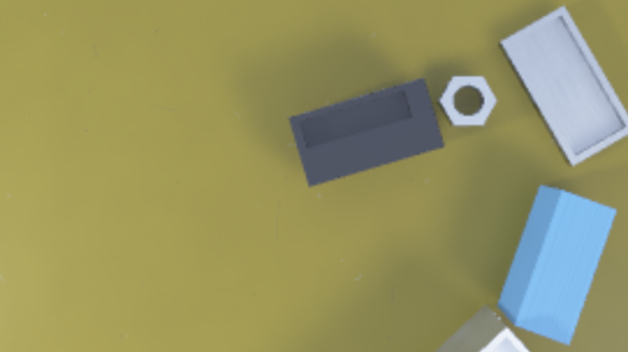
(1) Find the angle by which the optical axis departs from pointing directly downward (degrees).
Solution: 4°
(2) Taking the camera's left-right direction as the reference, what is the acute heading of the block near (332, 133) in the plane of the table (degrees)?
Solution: 17°
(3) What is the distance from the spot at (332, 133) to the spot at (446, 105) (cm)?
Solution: 9.5 centimetres
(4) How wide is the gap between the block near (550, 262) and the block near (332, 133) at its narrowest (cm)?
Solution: 9.0 centimetres
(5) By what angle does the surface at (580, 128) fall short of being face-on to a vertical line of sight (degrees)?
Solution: 1°
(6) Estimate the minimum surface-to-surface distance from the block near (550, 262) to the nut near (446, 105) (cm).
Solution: 6.9 centimetres
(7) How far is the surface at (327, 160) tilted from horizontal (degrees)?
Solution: 0°
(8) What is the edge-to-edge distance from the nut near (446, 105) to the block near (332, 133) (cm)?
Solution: 1.1 centimetres
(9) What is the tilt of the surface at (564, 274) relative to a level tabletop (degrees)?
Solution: 0°
